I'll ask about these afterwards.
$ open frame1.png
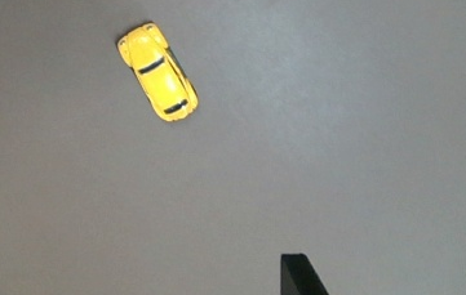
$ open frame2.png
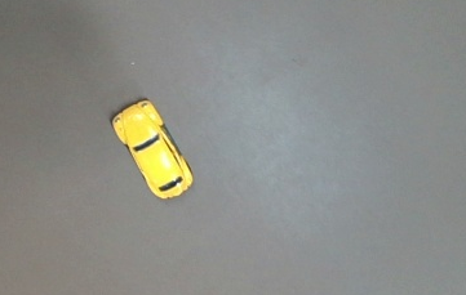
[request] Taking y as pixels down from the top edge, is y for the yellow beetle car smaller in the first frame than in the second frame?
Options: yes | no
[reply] yes
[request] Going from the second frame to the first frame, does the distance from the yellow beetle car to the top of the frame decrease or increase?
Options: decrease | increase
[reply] decrease
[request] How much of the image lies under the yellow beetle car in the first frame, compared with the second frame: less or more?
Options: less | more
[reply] more
